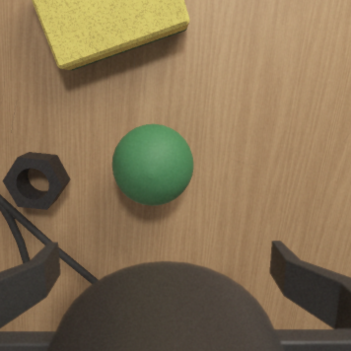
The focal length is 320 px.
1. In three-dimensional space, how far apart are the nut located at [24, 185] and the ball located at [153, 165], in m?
0.12 metres
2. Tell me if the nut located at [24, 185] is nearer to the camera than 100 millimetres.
no
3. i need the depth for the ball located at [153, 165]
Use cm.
19 centimetres
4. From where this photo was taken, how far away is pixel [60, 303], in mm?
283 millimetres
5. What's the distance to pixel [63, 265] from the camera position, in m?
0.27 metres
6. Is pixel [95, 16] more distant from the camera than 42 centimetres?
no
